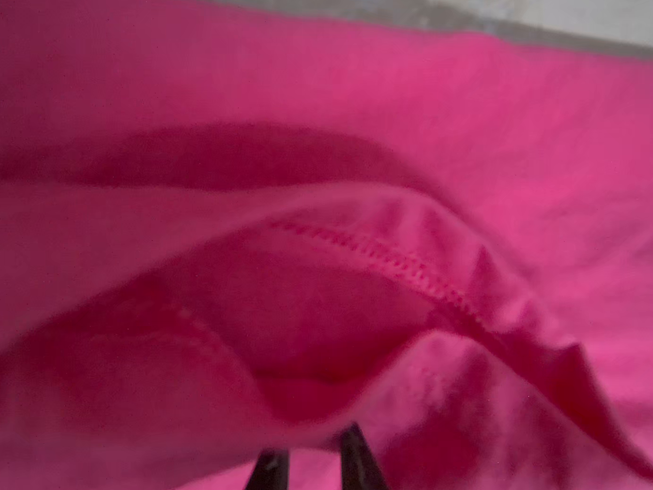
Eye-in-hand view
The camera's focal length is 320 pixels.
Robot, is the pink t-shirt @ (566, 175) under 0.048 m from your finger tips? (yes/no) no
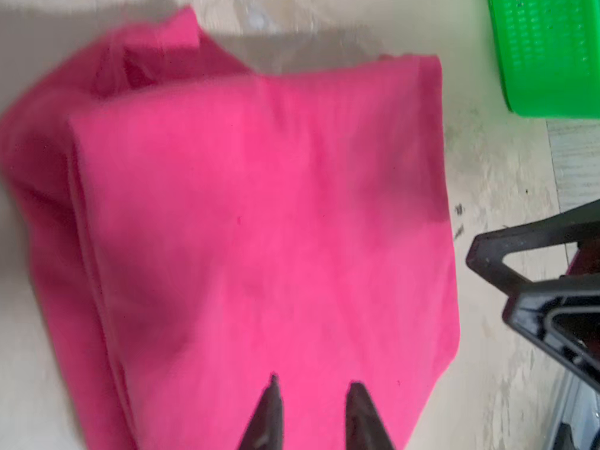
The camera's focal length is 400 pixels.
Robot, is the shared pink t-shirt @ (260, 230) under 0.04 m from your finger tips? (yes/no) no
